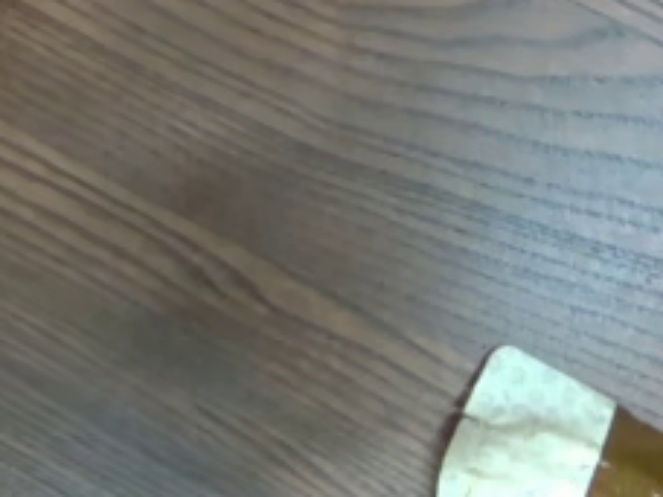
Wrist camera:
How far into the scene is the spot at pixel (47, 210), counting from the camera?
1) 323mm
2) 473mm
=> 1
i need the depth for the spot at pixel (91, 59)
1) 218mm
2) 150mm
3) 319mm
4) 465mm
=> 3
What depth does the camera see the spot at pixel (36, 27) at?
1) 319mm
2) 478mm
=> 1
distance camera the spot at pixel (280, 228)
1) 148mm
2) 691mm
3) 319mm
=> 3
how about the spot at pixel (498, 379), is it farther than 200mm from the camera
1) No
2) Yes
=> 2
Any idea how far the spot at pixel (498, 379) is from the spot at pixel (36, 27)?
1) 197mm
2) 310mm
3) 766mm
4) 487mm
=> 1
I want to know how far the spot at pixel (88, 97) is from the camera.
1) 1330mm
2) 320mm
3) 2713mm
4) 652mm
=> 2
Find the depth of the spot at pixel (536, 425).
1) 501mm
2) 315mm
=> 2
